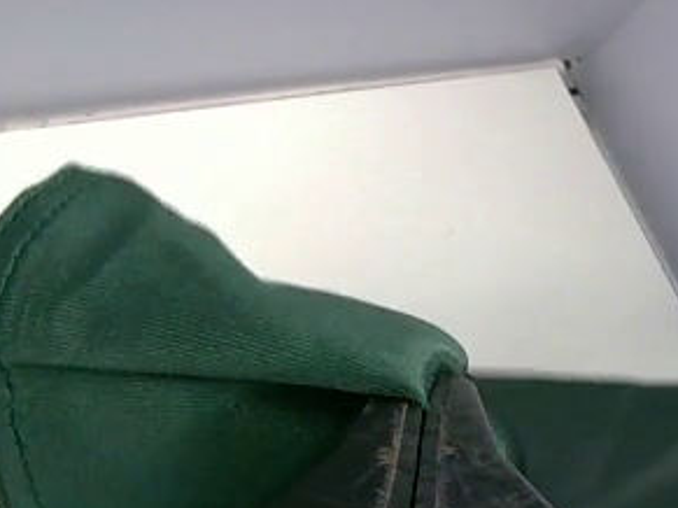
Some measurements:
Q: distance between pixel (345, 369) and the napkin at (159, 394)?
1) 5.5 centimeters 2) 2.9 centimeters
2
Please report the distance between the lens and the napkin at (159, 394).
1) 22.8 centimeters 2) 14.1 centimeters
2
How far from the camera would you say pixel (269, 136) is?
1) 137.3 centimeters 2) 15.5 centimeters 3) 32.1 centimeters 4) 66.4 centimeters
4
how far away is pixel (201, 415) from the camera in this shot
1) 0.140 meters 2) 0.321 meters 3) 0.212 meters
1
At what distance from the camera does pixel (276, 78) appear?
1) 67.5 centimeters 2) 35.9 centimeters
1
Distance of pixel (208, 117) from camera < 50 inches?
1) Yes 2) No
1
